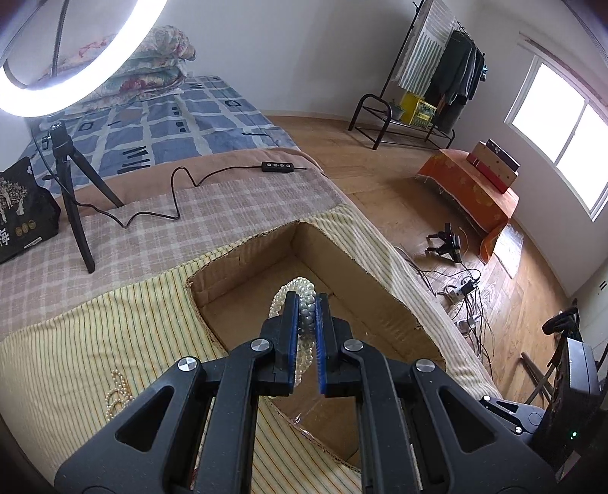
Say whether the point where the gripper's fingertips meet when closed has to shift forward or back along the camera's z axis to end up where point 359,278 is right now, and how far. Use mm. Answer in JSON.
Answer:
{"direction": "forward", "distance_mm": 139}

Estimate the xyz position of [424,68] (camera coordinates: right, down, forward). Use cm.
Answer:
(96.6, -138.2, 133.1)

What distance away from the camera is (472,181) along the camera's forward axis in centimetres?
115.6

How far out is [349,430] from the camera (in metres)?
0.186

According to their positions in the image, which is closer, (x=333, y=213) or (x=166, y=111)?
(x=333, y=213)

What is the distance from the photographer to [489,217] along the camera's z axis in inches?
44.11

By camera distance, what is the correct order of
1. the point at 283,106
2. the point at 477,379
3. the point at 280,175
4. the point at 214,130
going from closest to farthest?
the point at 477,379 < the point at 280,175 < the point at 214,130 < the point at 283,106

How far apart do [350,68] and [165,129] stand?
1.657 m

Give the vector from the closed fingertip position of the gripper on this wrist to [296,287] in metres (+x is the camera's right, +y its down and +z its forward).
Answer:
(-0.005, -0.009, -0.006)

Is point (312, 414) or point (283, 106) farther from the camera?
point (283, 106)

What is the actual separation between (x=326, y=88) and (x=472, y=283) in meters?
1.690

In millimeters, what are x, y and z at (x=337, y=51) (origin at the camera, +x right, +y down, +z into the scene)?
(244, -1426, 1343)

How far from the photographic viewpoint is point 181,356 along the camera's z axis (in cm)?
19.9

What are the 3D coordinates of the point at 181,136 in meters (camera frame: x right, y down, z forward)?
(-0.325, -0.270, 0.511)

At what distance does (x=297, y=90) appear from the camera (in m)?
1.495

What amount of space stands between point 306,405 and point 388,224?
95.0 cm

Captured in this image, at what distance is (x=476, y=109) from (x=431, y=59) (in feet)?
3.777

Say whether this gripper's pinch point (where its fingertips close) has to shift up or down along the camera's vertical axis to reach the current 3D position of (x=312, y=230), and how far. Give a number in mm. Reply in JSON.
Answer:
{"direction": "up", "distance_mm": 47}

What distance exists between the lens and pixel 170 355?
19.5 centimetres

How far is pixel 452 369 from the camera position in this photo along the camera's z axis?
0.876 ft

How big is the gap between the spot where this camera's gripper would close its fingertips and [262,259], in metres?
0.159

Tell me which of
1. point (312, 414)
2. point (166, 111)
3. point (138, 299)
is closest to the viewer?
point (312, 414)

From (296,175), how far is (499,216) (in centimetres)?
133.0

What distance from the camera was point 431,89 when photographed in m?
1.666

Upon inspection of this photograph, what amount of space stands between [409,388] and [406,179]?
1599mm

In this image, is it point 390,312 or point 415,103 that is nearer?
point 390,312

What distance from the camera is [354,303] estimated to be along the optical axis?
0.933 ft
